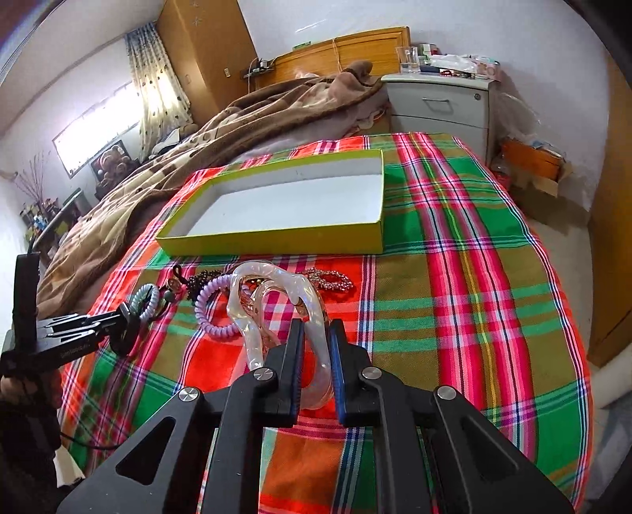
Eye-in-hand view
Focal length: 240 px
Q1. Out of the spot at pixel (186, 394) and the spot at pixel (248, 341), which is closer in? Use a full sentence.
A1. In the depth comparison of the spot at pixel (186, 394) and the spot at pixel (248, 341), the closer one is the spot at pixel (186, 394).

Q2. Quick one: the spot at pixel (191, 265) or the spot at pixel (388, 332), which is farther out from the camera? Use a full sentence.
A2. Of the two, the spot at pixel (388, 332) and the spot at pixel (191, 265), the farther is the spot at pixel (191, 265).

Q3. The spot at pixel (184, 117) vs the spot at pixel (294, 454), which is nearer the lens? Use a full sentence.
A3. Measured from the camera, the closer of the spot at pixel (184, 117) and the spot at pixel (294, 454) is the spot at pixel (294, 454).

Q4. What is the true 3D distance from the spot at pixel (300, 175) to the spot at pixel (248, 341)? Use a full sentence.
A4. The direct distance between the spot at pixel (300, 175) and the spot at pixel (248, 341) works out to 0.257 metres.

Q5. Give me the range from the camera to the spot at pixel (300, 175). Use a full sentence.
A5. The depth of the spot at pixel (300, 175) is 0.321 metres.

